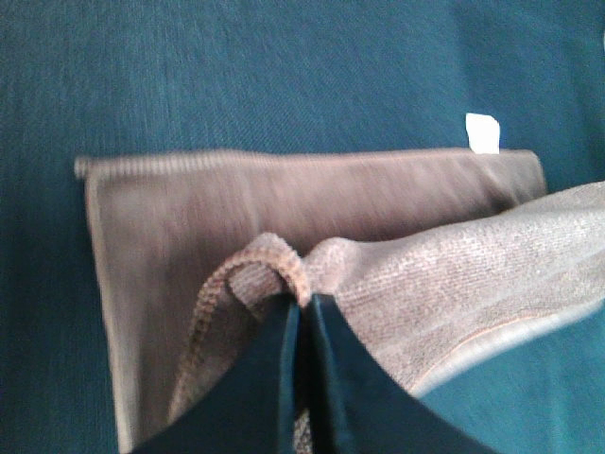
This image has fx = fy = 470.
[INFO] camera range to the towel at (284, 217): 8.6 inches
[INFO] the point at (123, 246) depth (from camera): 6.9 inches
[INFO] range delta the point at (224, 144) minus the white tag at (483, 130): -4.4 inches
